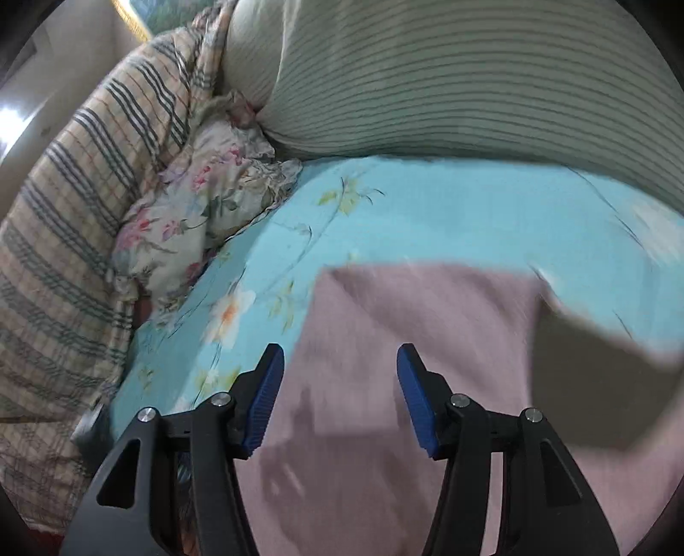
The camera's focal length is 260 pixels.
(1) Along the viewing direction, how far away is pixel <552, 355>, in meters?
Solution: 0.103 m
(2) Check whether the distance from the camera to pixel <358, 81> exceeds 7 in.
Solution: yep
